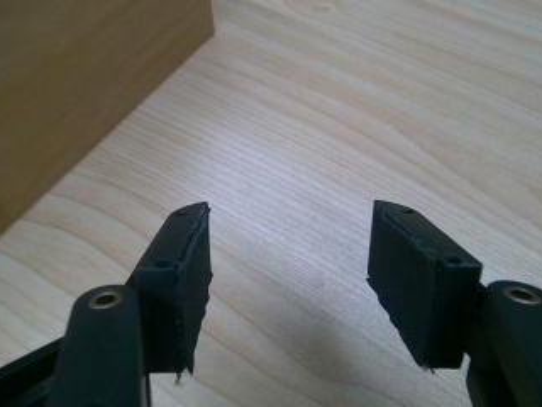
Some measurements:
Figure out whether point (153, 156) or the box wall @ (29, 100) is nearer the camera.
the box wall @ (29, 100)
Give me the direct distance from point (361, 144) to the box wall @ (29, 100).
135 mm
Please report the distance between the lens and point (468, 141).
172 mm
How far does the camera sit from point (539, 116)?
180 mm
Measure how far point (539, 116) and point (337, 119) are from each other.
97 mm
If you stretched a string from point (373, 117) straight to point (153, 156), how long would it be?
105 mm
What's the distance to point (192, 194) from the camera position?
157 mm
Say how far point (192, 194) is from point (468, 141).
128 mm
